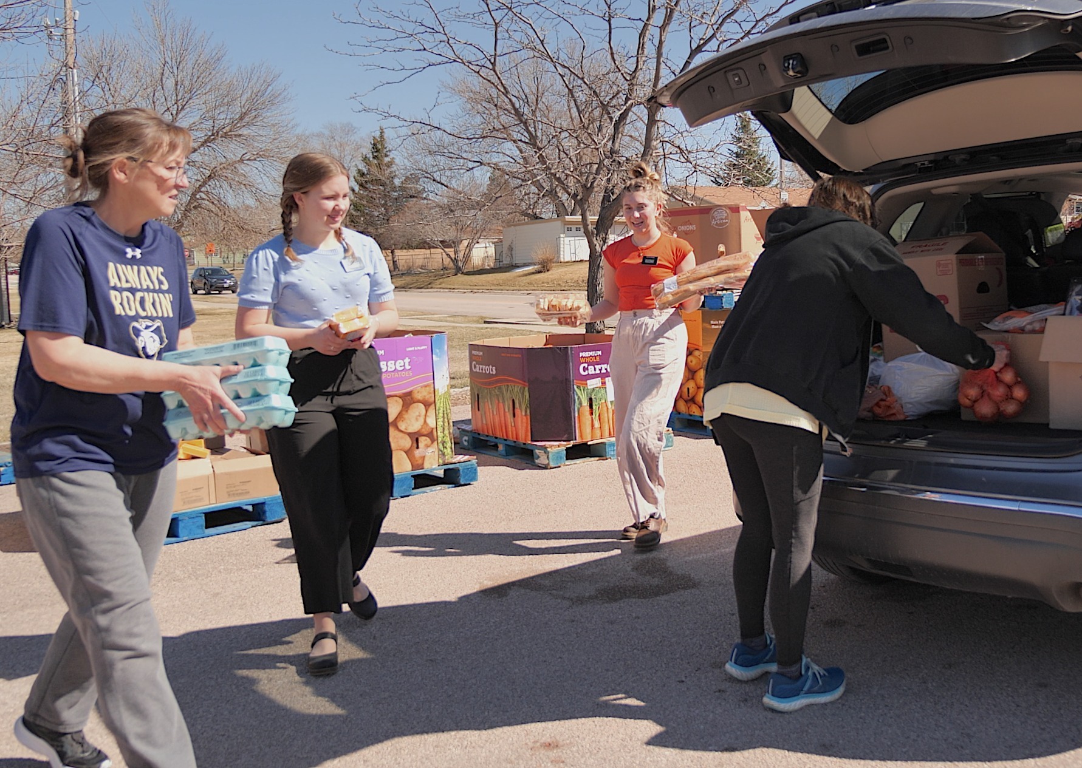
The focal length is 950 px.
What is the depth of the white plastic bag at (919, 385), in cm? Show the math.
Edges: (879, 382), (958, 382)
Real size ≈ 33.0 cm
Size in the image = 958 - 879 = 79 px
Distance = focal length · real size / size in the image = 950 · 33.0 / 79 = 396.8 cm
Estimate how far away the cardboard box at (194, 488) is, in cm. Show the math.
Edges: (193, 458), (193, 509)
Real size ≈ 29.3 cm
Size in the image = 509 - 458 = 51 px
Distance = focal length · real size / size in the image = 950 · 29.3 / 51 = 545.8 cm
